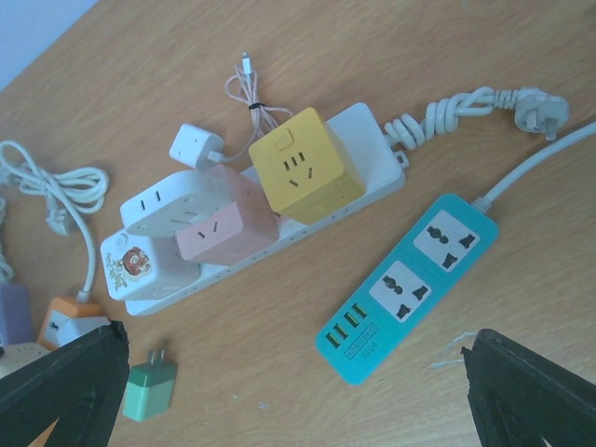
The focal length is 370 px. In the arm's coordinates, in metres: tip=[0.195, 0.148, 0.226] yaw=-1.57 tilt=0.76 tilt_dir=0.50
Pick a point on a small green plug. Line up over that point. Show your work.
Small green plug: at (150, 386)
Spot straight below the gripper: (408, 315)
Offset right in the image ≈ -0.231 m
Offset up in the image ≈ -0.070 m
Image right, in the arm's axes = (cos(yaw), sin(yaw)) = (cos(-1.57), sin(-1.57)) = (0.001, -1.000)
Image up, in the arm's axes = (-sin(yaw), cos(yaw)) = (1.000, 0.001)
Move = offset right * image right + offset up * image up = -0.231 * (0.001, -1.000) + (-0.070) * (1.000, 0.001) = (-0.070, 0.231) m
New position = tip + move = (0.195, 0.148) + (-0.070, 0.231) = (0.125, 0.379) m
Distance to move = sqrt((-0.070)^2 + 0.231^2) = 0.241 m
Already lined up (within 0.02 m)? 0.241 >= 0.02, so no
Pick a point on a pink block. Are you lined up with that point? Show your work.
Pink block: at (243, 228)
Spot straight below the gripper: (408, 315)
Offset right in the image ≈ -0.103 m
Offset up in the image ≈ 0.061 m
Image right, in the arm's axes = (cos(yaw), sin(yaw)) = (cos(-1.57), sin(-1.57)) = (0.001, -1.000)
Image up, in the arm's axes = (-sin(yaw), cos(yaw)) = (1.000, 0.001)
Move = offset right * image right + offset up * image up = -0.103 * (0.001, -1.000) + 0.061 * (1.000, 0.001) = (0.061, 0.103) m
New position = tip + move = (0.195, 0.148) + (0.061, 0.103) = (0.256, 0.251) m
Distance to move = sqrt(0.061^2 + 0.103^2) = 0.120 m
Lined up (within 0.02 m)? 0.120 >= 0.02, so no
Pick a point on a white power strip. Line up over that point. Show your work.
White power strip: at (357, 128)
Spot straight below the gripper: (408, 315)
Offset right in the image ≈ -0.033 m
Offset up in the image ≈ 0.151 m
Image right, in the arm's axes = (cos(yaw), sin(yaw)) = (cos(-1.57), sin(-1.57)) = (0.001, -1.000)
Image up, in the arm's axes = (-sin(yaw), cos(yaw)) = (1.000, 0.001)
Move = offset right * image right + offset up * image up = -0.033 * (0.001, -1.000) + 0.151 * (1.000, 0.001) = (0.151, 0.033) m
New position = tip + move = (0.195, 0.148) + (0.151, 0.033) = (0.346, 0.181) m
Distance to move = sqrt(0.151^2 + 0.033^2) = 0.155 m
Already lined up (within 0.02 m)? 0.155 >= 0.02, so no
